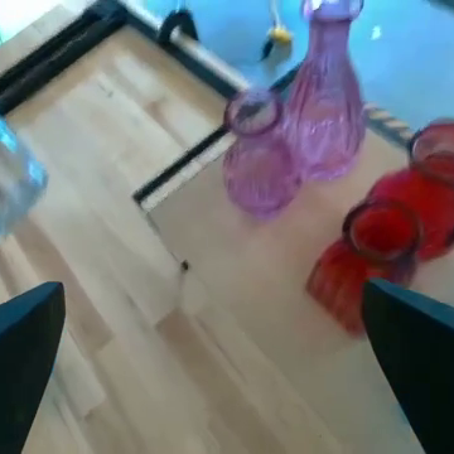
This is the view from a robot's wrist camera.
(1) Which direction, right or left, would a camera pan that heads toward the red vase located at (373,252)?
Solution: right
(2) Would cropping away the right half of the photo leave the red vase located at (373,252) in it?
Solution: no
